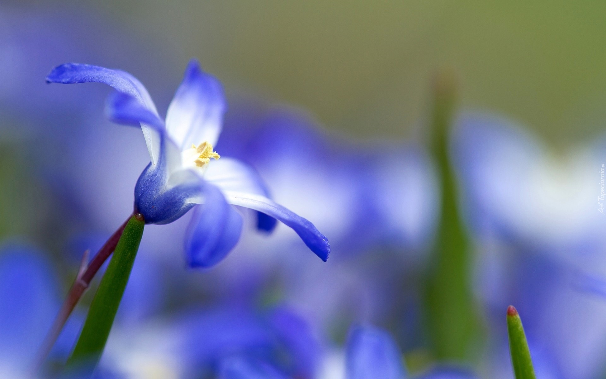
As seen in the photo, which lies farther from the camera: the reddish purple stem seen at x=77, y=293 or the green leaf blade seen at x=450, y=245?
The green leaf blade
Find the distance between the reddish purple stem seen at x=77, y=293 and the green leaf blade seen at x=450, y=245. Spell it out.
Three inches
how far away is the flower petal seen at x=115, y=82 from the camera in this shot
Spell it out.
Four inches
